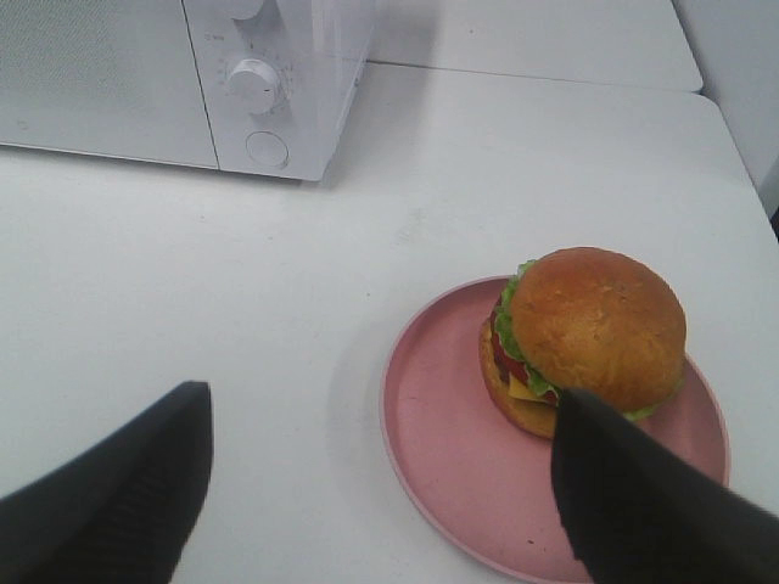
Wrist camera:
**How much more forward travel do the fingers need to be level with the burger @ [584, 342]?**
17.4 cm

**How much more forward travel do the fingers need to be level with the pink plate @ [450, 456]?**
20.1 cm

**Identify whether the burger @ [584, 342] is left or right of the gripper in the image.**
right

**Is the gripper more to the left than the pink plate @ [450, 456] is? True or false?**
true

